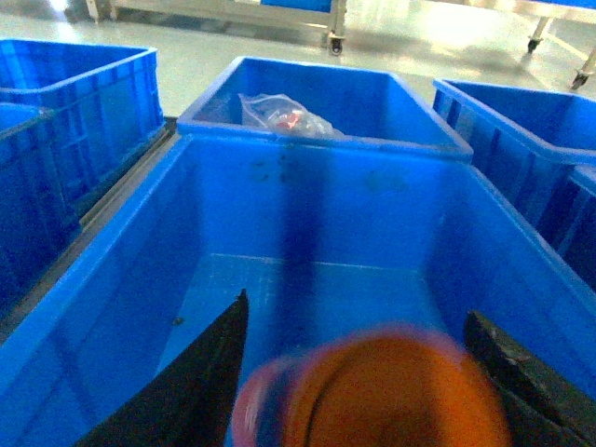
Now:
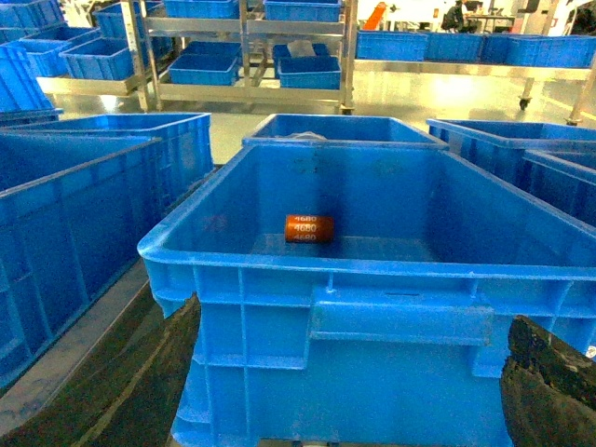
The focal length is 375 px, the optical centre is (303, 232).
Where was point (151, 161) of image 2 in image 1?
[34, 152]
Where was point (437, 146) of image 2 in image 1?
[456, 155]
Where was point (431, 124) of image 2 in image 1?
[439, 87]
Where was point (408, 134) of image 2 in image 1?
[412, 109]
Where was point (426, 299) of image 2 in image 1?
out of view
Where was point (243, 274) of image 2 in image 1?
out of view
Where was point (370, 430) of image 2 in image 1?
out of view
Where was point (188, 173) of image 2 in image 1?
[120, 139]
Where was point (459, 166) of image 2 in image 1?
[492, 205]
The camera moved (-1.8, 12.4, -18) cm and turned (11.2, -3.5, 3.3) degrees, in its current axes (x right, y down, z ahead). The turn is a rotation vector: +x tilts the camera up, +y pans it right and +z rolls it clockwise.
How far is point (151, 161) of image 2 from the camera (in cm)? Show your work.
Match in image 1: (34, 152)
Lens distortion: small
Without the rotation = (34, 152) rotated by (-11.2, 3.5, -3.3) degrees = (70, 242)
Parallax in x = 70 - 151 = -81 px
Pixels from centre = 70 - 303 = -233 px
Depth = (focal length * move right - pixels from centre * move ahead) / parallax = (375 * (-1.8) - (-233) * (-18)) / (-81) = (-675 - 4194) / (-81) = -4869 / (-81) = 60.1 cm
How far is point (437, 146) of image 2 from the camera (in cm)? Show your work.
Match in image 1: (456, 155)
Lens distortion: small
Without the rotation = (456, 155) rotated by (-11.2, 3.5, -3.3) degrees = (477, 219)
Parallax in y = 219 - 146 = 73 px
Pixels from centre = 219 - 232 = -13 px
Depth = (focal length * move down - pixels from centre * move ahead) / parallax = (375 * 12.4 - (-13) * (-18)) / 73 = (4650 - 234) / 73 = 4416 / 73 = 60.5 cm
